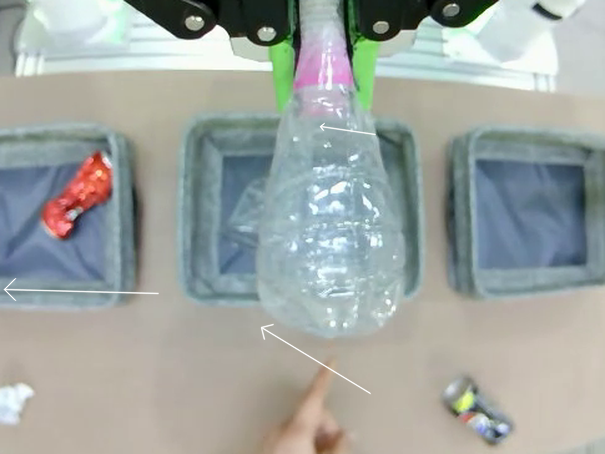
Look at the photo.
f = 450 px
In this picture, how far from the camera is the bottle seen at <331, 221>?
0.121 m.
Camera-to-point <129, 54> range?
0.735 m.
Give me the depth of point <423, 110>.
0.622 m.
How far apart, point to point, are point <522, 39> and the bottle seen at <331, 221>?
0.778 m.
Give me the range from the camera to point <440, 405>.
0.605 m.
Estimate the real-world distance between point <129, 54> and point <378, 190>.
0.755 m.
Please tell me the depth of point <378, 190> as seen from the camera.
0.125 m.
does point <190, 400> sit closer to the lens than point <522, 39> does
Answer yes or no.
Yes.
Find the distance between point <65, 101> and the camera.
0.581 m.
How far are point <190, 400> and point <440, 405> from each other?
0.350 m.
